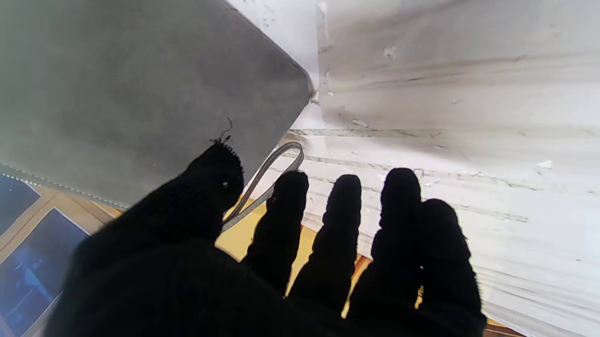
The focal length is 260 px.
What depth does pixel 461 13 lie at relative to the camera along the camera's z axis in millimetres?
109

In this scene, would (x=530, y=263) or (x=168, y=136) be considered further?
(x=530, y=263)

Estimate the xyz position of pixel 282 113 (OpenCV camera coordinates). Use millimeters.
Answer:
(-11, -41, 184)

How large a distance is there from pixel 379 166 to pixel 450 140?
2.84 inches

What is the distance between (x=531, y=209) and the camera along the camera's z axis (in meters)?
0.182

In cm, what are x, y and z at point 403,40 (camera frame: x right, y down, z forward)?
(5.4, -6.7, 13.2)

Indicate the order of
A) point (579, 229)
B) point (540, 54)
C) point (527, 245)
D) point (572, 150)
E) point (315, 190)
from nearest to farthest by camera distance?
1. point (540, 54)
2. point (572, 150)
3. point (579, 229)
4. point (527, 245)
5. point (315, 190)

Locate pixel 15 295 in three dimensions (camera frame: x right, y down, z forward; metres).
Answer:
(-0.618, 0.272, 0.544)

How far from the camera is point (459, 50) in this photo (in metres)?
0.122

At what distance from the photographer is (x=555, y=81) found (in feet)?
0.366

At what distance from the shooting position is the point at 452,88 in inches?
5.47

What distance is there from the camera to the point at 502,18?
10.4 cm

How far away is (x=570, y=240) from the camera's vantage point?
18.7 centimetres

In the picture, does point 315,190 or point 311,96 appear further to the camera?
point 315,190

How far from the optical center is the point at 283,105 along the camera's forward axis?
182 mm

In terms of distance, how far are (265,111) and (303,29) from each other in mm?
56

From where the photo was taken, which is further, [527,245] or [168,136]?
[527,245]

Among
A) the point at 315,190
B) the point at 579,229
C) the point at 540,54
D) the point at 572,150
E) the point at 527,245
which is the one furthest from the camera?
the point at 315,190

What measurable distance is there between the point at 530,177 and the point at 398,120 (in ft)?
0.290

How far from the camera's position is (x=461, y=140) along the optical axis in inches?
6.45

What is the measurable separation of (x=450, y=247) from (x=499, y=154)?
3.72 inches

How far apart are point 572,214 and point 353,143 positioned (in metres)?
0.156

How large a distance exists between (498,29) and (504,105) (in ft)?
0.139
